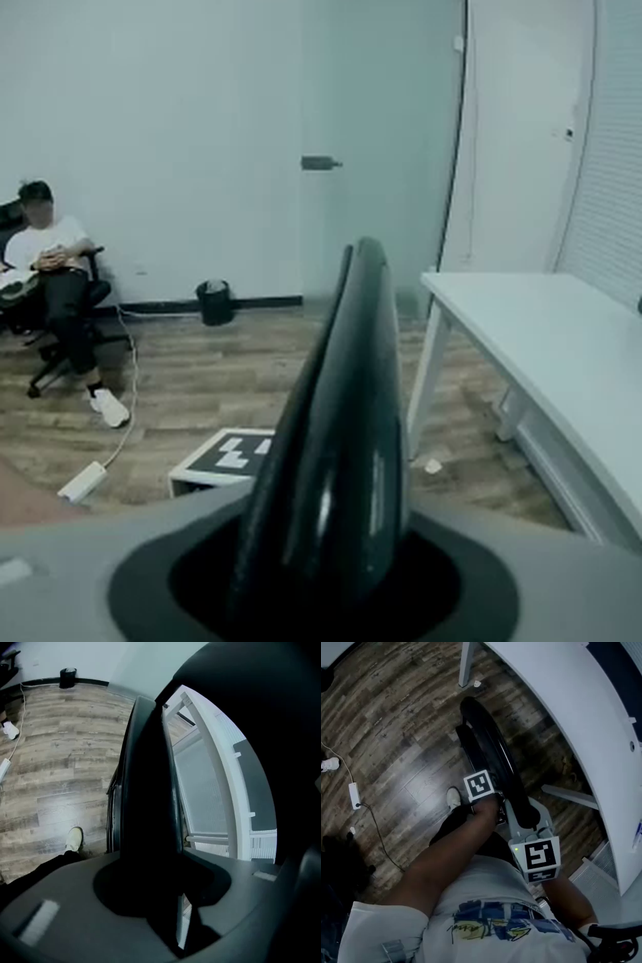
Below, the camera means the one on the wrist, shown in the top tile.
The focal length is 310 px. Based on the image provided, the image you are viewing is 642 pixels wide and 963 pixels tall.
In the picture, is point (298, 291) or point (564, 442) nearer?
point (564, 442)

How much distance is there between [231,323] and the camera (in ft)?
6.787

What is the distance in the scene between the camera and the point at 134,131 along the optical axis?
152.5 cm

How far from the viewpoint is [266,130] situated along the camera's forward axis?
1.619 metres

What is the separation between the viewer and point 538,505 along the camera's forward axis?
3.069 feet

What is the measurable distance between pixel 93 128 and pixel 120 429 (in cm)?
176.6

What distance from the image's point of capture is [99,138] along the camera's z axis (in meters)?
1.501

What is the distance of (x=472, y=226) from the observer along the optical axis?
2.130 meters

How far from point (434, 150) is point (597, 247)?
1153 mm

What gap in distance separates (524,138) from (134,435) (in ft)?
9.887

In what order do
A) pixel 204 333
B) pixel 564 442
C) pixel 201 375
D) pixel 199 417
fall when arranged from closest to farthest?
pixel 564 442
pixel 199 417
pixel 201 375
pixel 204 333

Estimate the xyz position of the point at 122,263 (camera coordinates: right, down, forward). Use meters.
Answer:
(-1.382, -0.401, 1.917)

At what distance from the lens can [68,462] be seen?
1033 mm

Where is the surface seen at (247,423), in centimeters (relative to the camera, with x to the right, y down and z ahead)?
(-32.9, 45.7, 131.8)

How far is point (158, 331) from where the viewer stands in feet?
6.401

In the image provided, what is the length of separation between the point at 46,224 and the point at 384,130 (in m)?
2.044

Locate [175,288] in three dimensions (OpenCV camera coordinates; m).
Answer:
(-1.024, -0.232, 2.052)

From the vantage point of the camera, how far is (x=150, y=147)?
158.4 cm

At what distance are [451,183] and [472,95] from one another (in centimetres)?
59.2

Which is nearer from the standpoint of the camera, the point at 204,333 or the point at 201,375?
the point at 201,375

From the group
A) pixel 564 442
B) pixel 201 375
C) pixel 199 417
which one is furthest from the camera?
pixel 201 375

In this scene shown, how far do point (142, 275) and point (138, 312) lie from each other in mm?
303

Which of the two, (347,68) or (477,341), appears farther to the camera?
(347,68)
